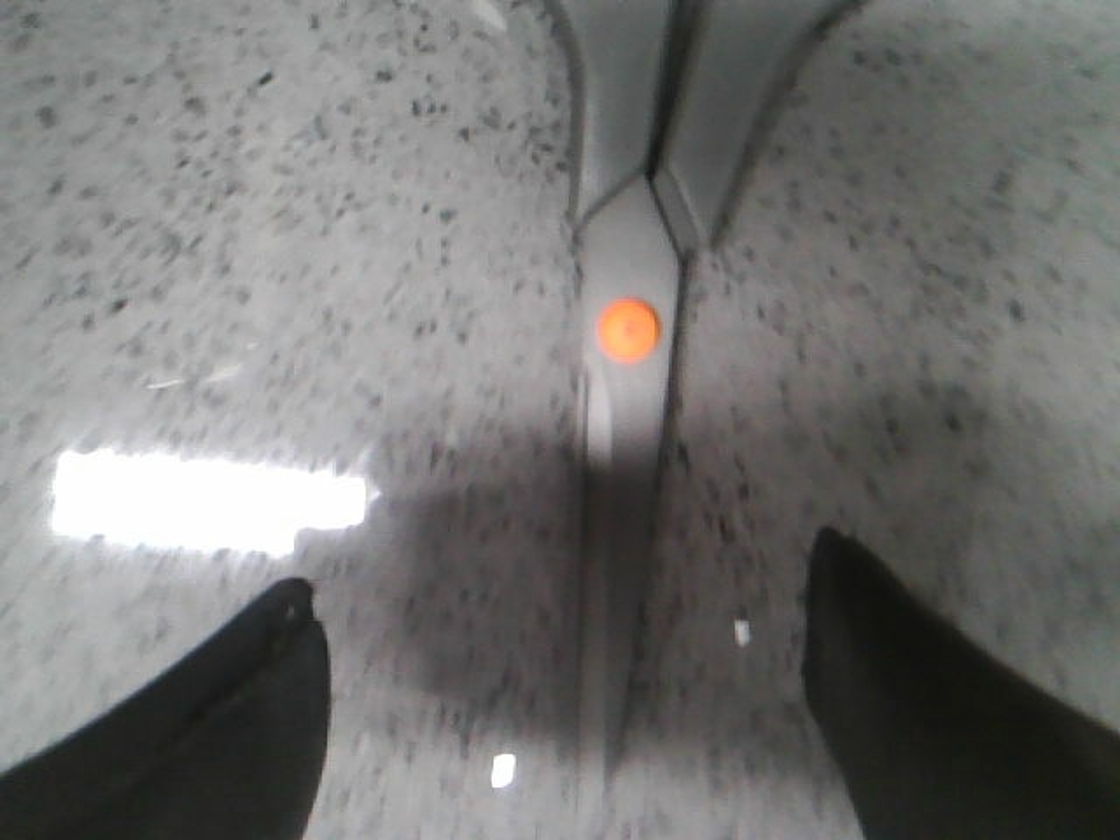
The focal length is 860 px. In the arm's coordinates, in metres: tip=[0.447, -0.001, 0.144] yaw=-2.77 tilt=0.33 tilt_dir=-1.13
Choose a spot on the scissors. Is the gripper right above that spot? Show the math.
Scissors: pixel (674, 79)
Spot straight below the gripper: (579, 586)
Offset right in the picture ≈ 0.017 m
Offset up in the picture ≈ 0.081 m
Picture right, in the arm's axes = (cos(yaw), sin(yaw)) = (cos(-2.77), sin(-2.77)) = (-0.932, -0.363)
Picture up, in the arm's axes = (-sin(yaw), cos(yaw)) = (0.363, -0.932)
Move = offset right * picture right + offset up * picture up = 0.017 * (-0.932, -0.363) + 0.081 * (0.363, -0.932) = (0.014, -0.082) m
Target = tip + move = (0.447, -0.001) + (0.014, -0.082) = (0.461, -0.083) m
Length of the move = sqrt(0.014^2 + (-0.082)^2) = 0.083 m
Lined up (within 0.02 m)? 0.083 >= 0.02, so no
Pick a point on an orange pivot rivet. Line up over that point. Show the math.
Orange pivot rivet: pixel (627, 322)
Spot straight below the gripper: (579, 586)
Offset right in the picture ≈ 0.009 m
Offset up in the picture ≈ 0.044 m
Picture right, in the arm's axes = (cos(yaw), sin(yaw)) = (cos(-2.77), sin(-2.77)) = (-0.932, -0.363)
Picture up, in the arm's axes = (-sin(yaw), cos(yaw)) = (0.363, -0.932)
Move = offset right * picture right + offset up * picture up = 0.009 * (-0.932, -0.363) + 0.044 * (0.363, -0.932) = (0.008, -0.044) m
Target = tip + move = (0.447, -0.001) + (0.008, -0.044) = (0.455, -0.045) m
Length of the move = sqrt(0.008^2 + (-0.044)^2) = 0.045 m
Already lined up (within 0.02 m)? 0.045 >= 0.02, so no
